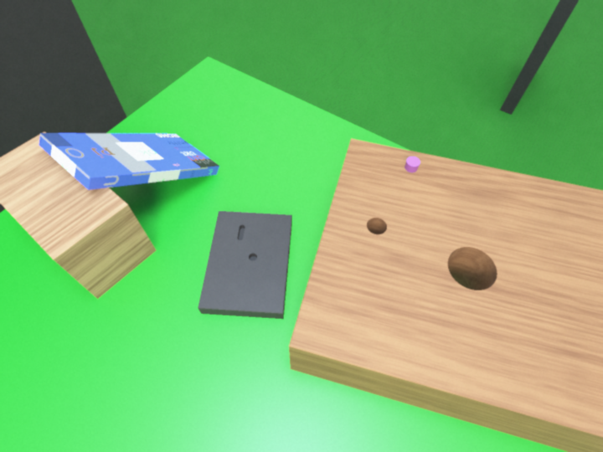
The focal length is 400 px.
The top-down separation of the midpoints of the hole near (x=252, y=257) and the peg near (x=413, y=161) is 13.8 centimeters.
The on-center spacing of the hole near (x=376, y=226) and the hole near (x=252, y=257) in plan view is 9.3 centimeters.
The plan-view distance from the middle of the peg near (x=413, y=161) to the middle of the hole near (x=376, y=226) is 6.4 centimeters.
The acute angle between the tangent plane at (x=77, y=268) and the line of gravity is 0 degrees.
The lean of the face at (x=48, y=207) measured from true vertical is 90 degrees.
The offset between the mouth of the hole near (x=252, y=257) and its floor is 0.5 centimeters.
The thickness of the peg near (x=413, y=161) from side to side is 1.0 centimeters.
